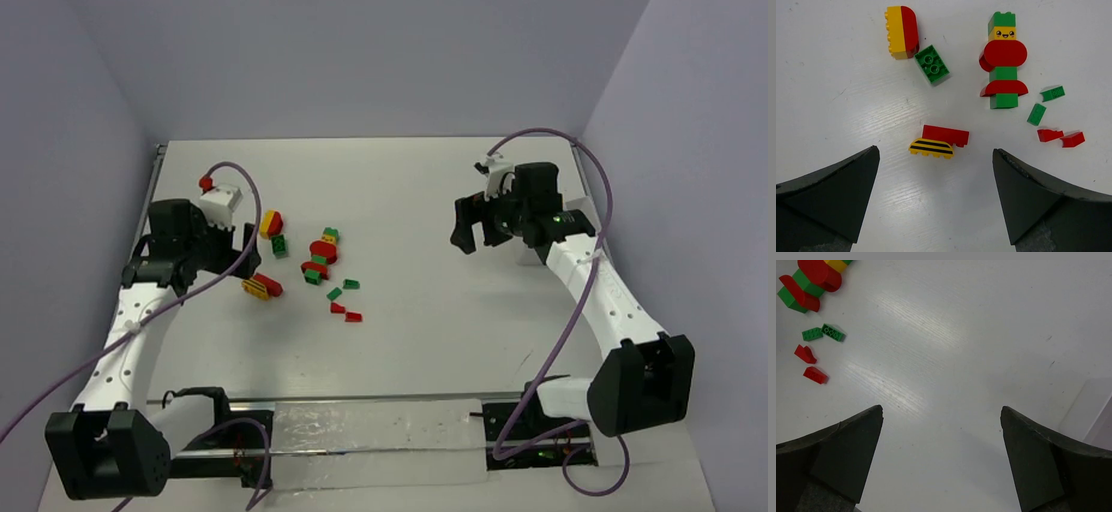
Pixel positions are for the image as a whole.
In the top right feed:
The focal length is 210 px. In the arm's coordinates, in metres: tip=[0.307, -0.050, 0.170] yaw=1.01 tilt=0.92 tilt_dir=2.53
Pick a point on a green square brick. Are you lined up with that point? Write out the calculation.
Green square brick: pixel (932, 64)
Going straight down, the gripper lands at: (933, 143)
Offset right in the picture ≈ -0.004 m
Offset up in the picture ≈ 0.113 m
Picture right, in the arm's axes = (cos(yaw), sin(yaw)) = (cos(1.01), sin(1.01)) = (0.532, 0.847)
Picture up, in the arm's axes = (-sin(yaw), cos(yaw)) = (-0.847, 0.532)
Move = offset right × picture right + offset up × picture up = -0.004 × (0.532, 0.847) + 0.113 × (-0.847, 0.532) = (-0.098, 0.057) m
Target = tip + move = (0.307, -0.050) + (-0.098, 0.057) = (0.209, 0.007) m
Distance to move = √((-0.098)² + 0.057²) = 0.113 m
Lined up (within 0.02 m)? 0.113 ≥ 0.02, so no
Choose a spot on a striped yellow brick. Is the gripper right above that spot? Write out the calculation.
Striped yellow brick: pixel (931, 147)
Going straight down, the gripper lands at: (933, 143)
Offset right in the picture ≈ -0.004 m
Offset up in the picture ≈ -0.005 m
Picture right, in the arm's axes = (cos(yaw), sin(yaw)) = (cos(1.01), sin(1.01)) = (0.532, 0.847)
Picture up, in the arm's axes = (-sin(yaw), cos(yaw)) = (-0.847, 0.532)
Move = offset right × picture right + offset up × picture up = -0.004 × (0.532, 0.847) + (-0.005) × (-0.847, 0.532) = (0.002, -0.006) m
Target = tip + move = (0.307, -0.050) + (0.002, -0.006) = (0.309, -0.056) m
Distance to move = √(0.002² + (-0.006)²) = 0.006 m
Lined up (within 0.02 m)? 0.006 < 0.02, so yes
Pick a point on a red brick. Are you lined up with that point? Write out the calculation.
Red brick: pixel (945, 134)
Going straight down, the gripper lands at: (933, 143)
Offset right in the picture ≈ 0.015 m
Offset up in the picture ≈ 0.013 m
Picture right, in the arm's axes = (cos(yaw), sin(yaw)) = (cos(1.01), sin(1.01)) = (0.532, 0.847)
Picture up, in the arm's axes = (-sin(yaw), cos(yaw)) = (-0.847, 0.532)
Move = offset right × picture right + offset up × picture up = 0.015 × (0.532, 0.847) + 0.013 × (-0.847, 0.532) = (-0.003, 0.020) m
Target = tip + move = (0.307, -0.050) + (-0.003, 0.020) = (0.304, -0.030) m
Distance to move = √((-0.003)² + 0.020²) = 0.02022 m
Lined up (within 0.02 m)? 0.02022 ≥ 0.02, so no
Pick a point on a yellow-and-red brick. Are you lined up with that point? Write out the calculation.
Yellow-and-red brick: pixel (902, 31)
Going straight down, the gripper lands at: (933, 143)
Offset right in the picture ≈ -0.044 m
Offset up in the picture ≈ 0.153 m
Picture right, in the arm's axes = (cos(yaw), sin(yaw)) = (cos(1.01), sin(1.01)) = (0.532, 0.847)
Picture up, in the arm's axes = (-sin(yaw), cos(yaw)) = (-0.847, 0.532)
Move = offset right × picture right + offset up × picture up = -0.044 × (0.532, 0.847) + 0.153 × (-0.847, 0.532) = (-0.153, 0.044) m
Target = tip + move = (0.307, -0.050) + (-0.153, 0.044) = (0.154, -0.006) m
Distance to move = √((-0.153)² + 0.044²) = 0.159 m
Lined up (within 0.02 m)? 0.159 ≥ 0.02, so no
